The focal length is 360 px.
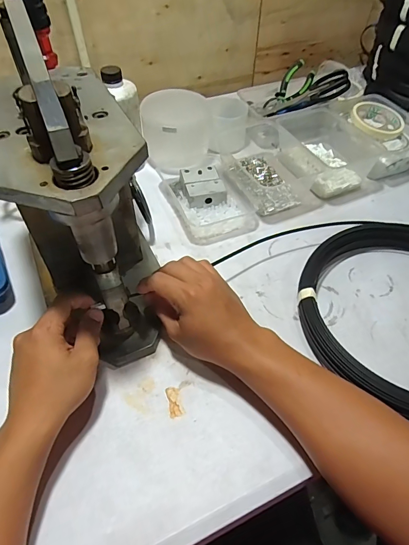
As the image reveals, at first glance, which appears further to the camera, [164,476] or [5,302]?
[5,302]

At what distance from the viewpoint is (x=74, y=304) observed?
37.4 cm

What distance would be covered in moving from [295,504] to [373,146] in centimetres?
55.8

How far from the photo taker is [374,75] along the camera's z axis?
77.1cm

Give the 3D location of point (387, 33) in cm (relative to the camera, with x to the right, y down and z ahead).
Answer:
(36.1, -47.0, 70.6)

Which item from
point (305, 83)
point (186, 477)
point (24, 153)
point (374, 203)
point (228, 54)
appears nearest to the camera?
point (24, 153)

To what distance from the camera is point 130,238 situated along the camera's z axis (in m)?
0.46

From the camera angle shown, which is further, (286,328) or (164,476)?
(286,328)

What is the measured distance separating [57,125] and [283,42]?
36.50 inches

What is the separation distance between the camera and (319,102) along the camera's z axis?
675 millimetres

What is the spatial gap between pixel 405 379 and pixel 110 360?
0.33 m

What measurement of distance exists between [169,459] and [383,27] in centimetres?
86.0

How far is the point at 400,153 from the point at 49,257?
0.57 m

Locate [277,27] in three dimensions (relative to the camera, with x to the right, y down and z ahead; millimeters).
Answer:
(185, -622, 912)

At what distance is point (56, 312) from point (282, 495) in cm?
27.6

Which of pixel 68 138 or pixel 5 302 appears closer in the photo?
pixel 68 138

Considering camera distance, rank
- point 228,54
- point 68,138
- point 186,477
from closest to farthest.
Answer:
point 68,138
point 186,477
point 228,54

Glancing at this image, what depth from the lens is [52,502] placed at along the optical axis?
32.2 cm

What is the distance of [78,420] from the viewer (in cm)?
37.2

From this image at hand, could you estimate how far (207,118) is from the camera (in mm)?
641

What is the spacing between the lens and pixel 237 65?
3.073ft

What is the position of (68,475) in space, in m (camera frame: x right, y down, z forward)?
(-0.128, 0.192, 0.339)

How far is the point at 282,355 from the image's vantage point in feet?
1.17
